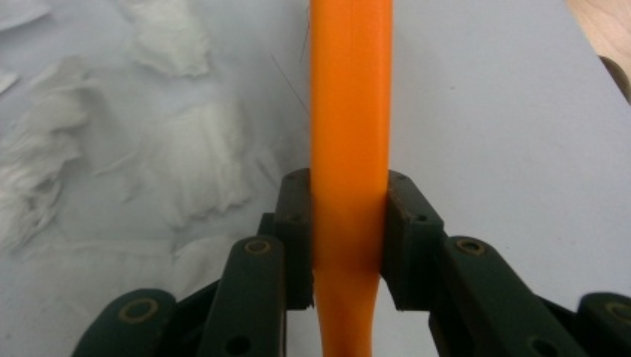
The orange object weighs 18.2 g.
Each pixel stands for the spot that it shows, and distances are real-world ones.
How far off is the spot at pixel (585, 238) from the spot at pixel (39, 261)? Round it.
About 27 centimeters.

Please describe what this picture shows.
A black two-fingered gripper holds a long orange object above a pale surface with crumpled white tissue-like pieces on the left.

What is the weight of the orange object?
The orange object weighs 18.2 g.

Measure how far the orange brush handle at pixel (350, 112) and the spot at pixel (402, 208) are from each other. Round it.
About 3 centimeters.

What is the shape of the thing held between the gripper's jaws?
It is long, straight and narrow, tapering towards the bottom of the picture.

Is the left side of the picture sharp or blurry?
Somewhat blurry

